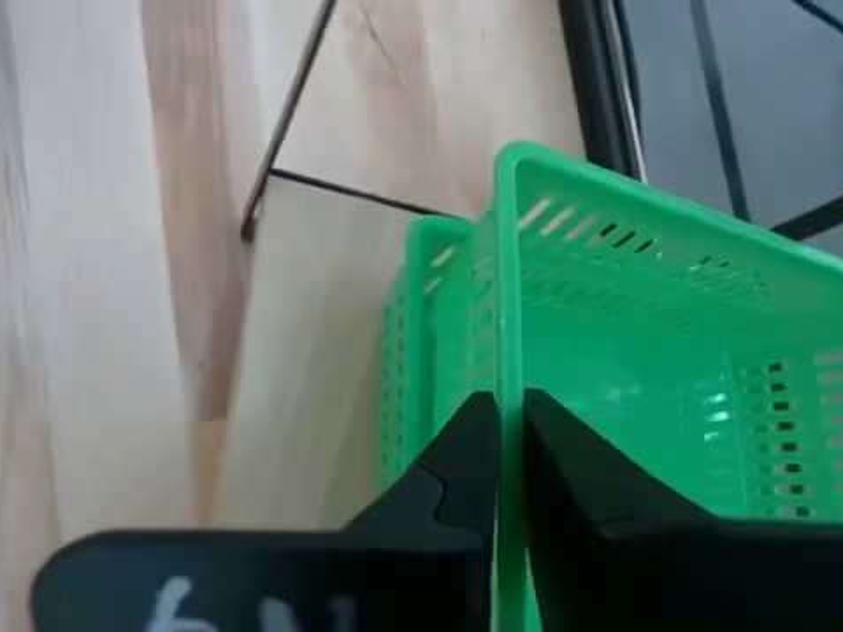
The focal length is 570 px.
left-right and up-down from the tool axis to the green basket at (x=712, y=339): right 0.10 m, then down 0.04 m
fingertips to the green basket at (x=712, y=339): 0.16 m
